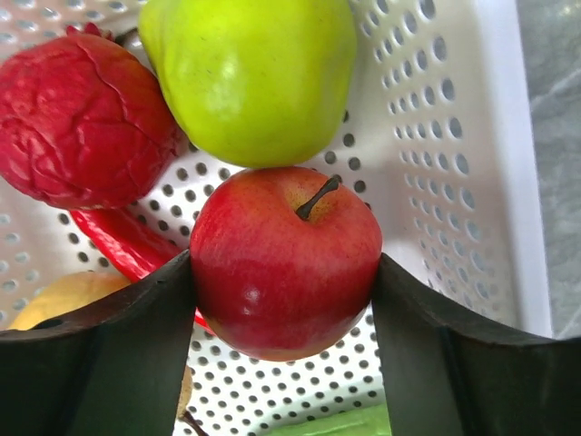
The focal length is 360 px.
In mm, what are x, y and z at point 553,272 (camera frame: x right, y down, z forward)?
(140, 31, 193)

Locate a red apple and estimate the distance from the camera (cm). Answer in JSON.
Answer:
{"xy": [286, 236], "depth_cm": 10.8}

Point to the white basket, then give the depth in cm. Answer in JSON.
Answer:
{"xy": [454, 119], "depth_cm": 10.7}

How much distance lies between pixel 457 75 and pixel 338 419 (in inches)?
7.54

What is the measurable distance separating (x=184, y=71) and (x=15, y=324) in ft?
0.415

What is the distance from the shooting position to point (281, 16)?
0.102m

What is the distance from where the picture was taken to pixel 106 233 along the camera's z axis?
6.63 inches

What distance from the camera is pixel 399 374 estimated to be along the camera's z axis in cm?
6.8

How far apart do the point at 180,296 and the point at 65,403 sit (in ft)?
0.141

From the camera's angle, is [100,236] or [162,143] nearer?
[162,143]

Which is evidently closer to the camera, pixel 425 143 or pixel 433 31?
pixel 433 31

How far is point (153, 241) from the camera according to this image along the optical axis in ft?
0.575

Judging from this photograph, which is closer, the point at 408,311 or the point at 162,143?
the point at 408,311

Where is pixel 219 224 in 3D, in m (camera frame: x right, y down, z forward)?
(-0.025, 0.003, 0.113)

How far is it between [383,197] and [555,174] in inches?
3.39

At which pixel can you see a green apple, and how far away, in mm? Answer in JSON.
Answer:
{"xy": [255, 74], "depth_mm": 104}

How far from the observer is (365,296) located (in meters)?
0.102

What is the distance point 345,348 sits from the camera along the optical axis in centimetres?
21.1

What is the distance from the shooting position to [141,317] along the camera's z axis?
83 mm

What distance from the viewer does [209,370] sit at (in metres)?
0.222
